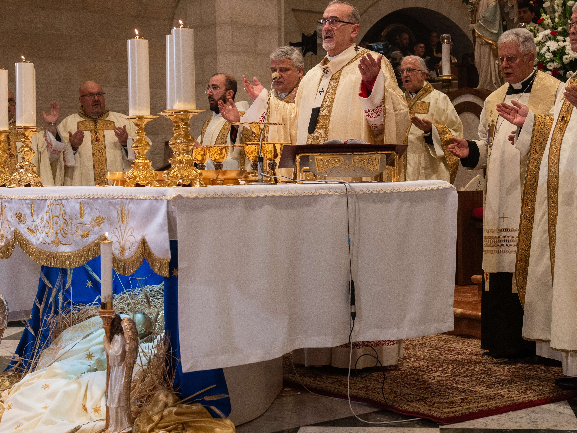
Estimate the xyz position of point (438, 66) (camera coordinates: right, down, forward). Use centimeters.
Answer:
(248, -248, 1352)

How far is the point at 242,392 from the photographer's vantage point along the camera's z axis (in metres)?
3.48

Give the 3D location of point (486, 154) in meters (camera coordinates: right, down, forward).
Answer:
(1.27, -0.39, 5.23)

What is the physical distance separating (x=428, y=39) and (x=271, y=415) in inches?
499

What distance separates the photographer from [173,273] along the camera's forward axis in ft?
10.6

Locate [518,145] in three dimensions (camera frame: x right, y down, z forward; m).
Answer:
(1.28, -0.39, 4.55)

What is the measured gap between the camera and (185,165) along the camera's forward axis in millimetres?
3128

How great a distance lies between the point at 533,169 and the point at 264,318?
211 cm

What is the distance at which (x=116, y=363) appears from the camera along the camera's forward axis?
9.94ft

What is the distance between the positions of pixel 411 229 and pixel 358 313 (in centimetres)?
46

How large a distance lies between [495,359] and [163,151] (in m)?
6.31

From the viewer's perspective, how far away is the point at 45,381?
11.4 feet

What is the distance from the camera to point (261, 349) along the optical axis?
308 centimetres

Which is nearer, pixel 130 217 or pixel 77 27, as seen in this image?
pixel 130 217

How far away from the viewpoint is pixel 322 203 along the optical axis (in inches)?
129

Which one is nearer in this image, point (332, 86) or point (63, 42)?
point (332, 86)

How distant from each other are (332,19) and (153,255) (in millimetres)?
2000

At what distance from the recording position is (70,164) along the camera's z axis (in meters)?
7.21

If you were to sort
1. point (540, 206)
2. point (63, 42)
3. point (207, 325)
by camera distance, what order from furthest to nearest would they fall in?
1. point (63, 42)
2. point (540, 206)
3. point (207, 325)

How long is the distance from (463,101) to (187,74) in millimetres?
5542

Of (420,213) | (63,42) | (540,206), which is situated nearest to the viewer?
(420,213)

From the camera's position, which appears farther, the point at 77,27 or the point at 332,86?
the point at 77,27

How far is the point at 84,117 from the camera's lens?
7394 mm
